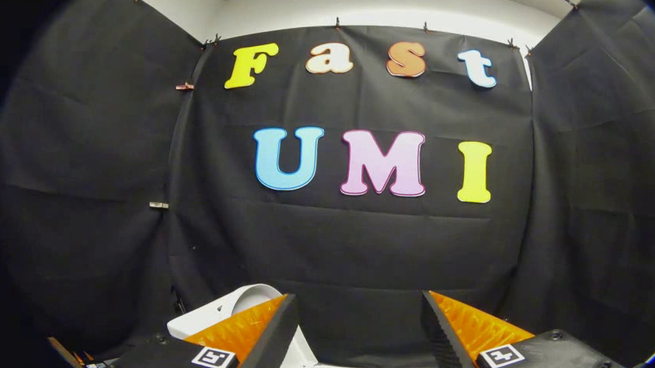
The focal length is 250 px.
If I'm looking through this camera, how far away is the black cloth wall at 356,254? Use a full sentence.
The black cloth wall at 356,254 sits 103.3 cm from the camera.

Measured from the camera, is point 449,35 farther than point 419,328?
Yes.

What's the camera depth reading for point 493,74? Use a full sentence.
The distance from the camera to point 493,74 is 118.8 cm.

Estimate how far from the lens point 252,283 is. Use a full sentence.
Along the camera's viewing axis, point 252,283 is 113.2 cm out.

